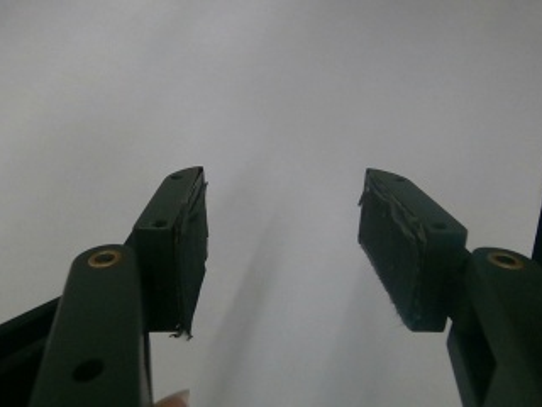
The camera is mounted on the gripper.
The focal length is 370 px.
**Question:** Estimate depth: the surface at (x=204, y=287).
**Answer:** The surface at (x=204, y=287) sits about 15.7 cm away.

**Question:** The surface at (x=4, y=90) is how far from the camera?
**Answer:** About 17.9 cm from the camera.

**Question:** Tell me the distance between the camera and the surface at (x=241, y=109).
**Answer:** I'd say 19.0 cm.

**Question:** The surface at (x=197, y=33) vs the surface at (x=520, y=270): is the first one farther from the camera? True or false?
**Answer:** True.

